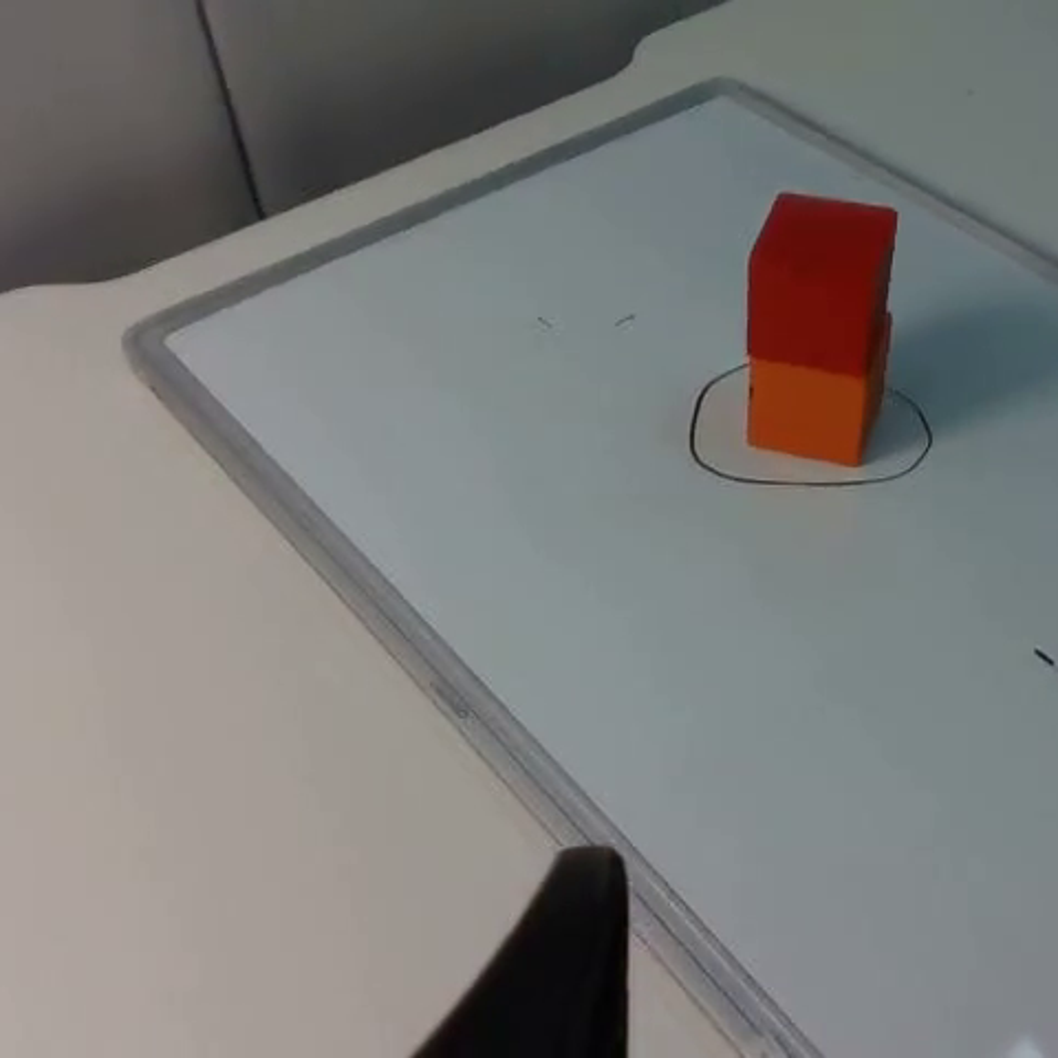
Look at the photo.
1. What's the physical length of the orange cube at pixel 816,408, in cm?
~10.9 centimetres
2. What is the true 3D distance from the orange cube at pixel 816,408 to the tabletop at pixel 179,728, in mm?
~281 millimetres
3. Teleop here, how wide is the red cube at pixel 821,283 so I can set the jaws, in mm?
~54 millimetres
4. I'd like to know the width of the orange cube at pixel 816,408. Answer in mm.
~59 millimetres
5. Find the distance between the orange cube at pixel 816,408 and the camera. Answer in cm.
~57.0 centimetres
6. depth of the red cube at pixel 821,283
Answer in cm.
~52.6 centimetres
